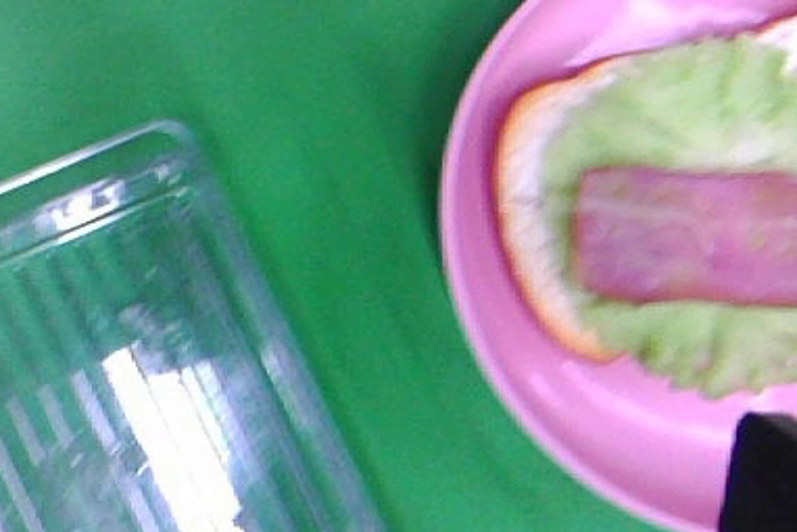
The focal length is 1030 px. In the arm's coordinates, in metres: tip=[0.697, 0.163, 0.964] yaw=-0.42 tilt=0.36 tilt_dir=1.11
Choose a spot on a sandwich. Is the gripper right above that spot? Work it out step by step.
Sandwich: at (695, 192)
Spot straight below the gripper: (282, 309)
Offset right in the picture ≈ 0.130 m
Offset up in the picture ≈ 0.042 m
Picture right, in the arm's axes = (cos(yaw), sin(yaw)) = (cos(-0.42), sin(-0.42)) = (0.913, -0.408)
Picture up, in the arm's axes = (-sin(yaw), cos(yaw)) = (0.408, 0.913)
Move = offset right * picture right + offset up * picture up = 0.130 * (0.913, -0.408) + 0.042 * (0.408, 0.913) = (0.136, -0.015) m
Goal = tip + move = (0.697, 0.163) + (0.136, -0.015) = (0.833, 0.148) m
Length of the move = sqrt(0.136^2 + (-0.015)^2) = 0.137 m
Lined up (within 0.02 m)? 0.137 >= 0.02, so no
